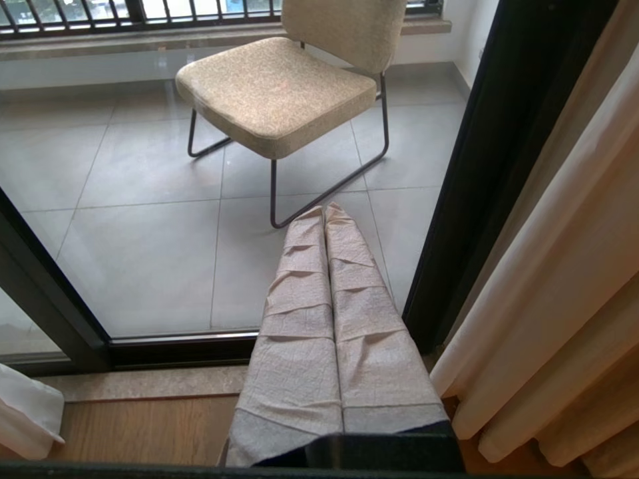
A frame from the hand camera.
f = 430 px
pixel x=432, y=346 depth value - 1.075m.
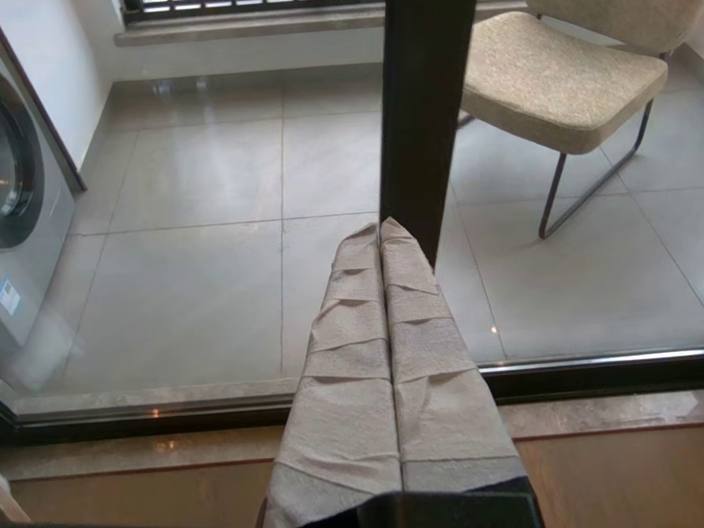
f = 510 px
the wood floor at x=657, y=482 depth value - 1.028m.
